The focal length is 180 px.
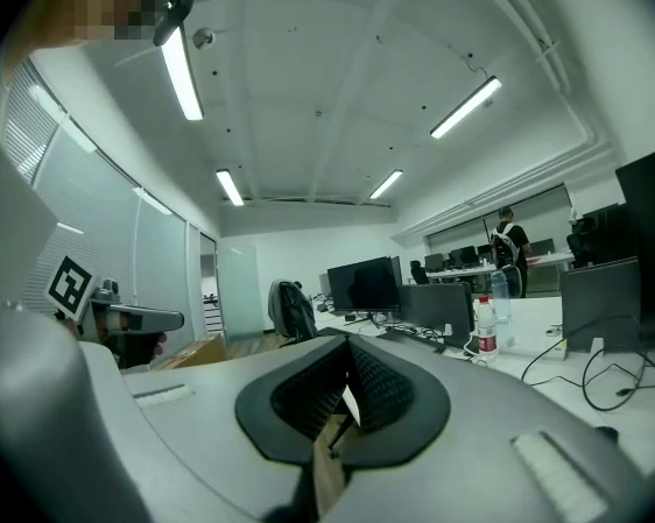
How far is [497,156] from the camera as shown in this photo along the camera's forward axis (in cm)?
197.2

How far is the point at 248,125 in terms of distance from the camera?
220.5 cm

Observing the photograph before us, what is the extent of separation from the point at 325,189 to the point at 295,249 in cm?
180.9

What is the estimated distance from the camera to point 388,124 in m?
2.293

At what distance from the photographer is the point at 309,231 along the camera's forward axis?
463.5 centimetres

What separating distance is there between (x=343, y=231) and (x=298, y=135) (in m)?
2.800

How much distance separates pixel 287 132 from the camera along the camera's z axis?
2.459 metres

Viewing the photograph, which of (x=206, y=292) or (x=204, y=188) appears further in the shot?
(x=206, y=292)

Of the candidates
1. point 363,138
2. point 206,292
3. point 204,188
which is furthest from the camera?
point 206,292

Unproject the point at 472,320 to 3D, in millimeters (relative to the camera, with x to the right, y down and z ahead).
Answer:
(626, 274, 601)

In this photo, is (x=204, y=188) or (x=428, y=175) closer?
(x=204, y=188)

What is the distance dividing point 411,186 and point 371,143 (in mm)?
2244

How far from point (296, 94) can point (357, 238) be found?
3.744 metres

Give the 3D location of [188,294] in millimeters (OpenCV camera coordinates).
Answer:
(-2144, 520, 2350)

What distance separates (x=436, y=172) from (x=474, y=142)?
1.192 m

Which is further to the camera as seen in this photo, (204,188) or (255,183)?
(255,183)

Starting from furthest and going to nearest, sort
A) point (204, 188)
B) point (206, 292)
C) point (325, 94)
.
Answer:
point (206, 292) → point (204, 188) → point (325, 94)

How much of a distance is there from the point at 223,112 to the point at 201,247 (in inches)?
99.34

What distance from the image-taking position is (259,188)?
408.6 centimetres

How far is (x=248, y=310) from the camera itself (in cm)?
385.6

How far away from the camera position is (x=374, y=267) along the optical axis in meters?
1.137

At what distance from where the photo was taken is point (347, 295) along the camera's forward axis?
1.348 m

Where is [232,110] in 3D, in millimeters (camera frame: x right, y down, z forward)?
(-1347, -2003, 1760)
